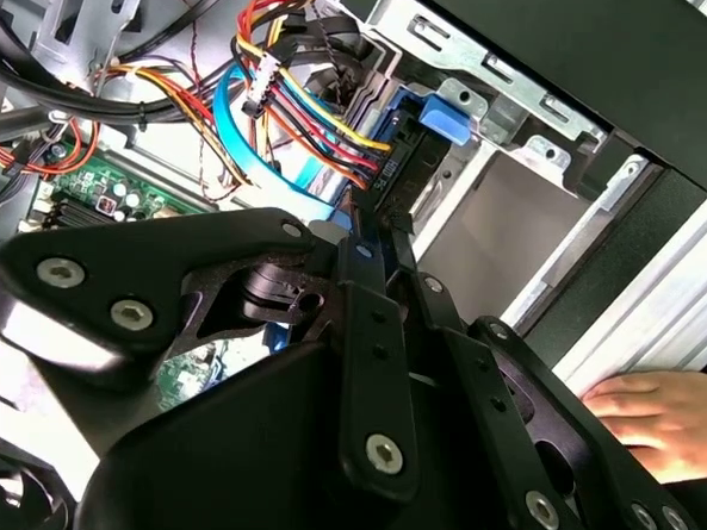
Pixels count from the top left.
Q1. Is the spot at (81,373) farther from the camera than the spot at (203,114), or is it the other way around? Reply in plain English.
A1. Probably the spot at (203,114).

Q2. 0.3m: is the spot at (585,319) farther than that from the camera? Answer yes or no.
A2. no

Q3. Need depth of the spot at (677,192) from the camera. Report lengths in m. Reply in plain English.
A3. Roughly 0.150m.

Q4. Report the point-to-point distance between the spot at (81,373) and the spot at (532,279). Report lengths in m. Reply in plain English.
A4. Estimated: 0.145m.

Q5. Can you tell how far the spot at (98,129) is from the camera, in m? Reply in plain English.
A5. I'd say 0.272m.

